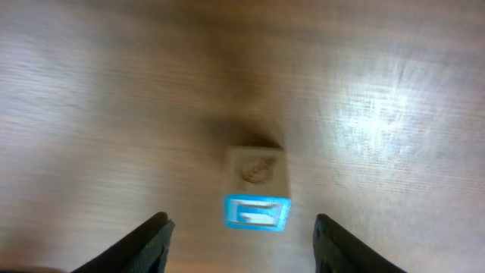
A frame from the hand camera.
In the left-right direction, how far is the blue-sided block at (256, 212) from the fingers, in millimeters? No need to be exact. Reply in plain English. For the blue-sided block at (256, 212): 8mm to the right.
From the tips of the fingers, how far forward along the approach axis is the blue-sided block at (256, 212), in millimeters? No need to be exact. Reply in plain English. Approx. 20mm.
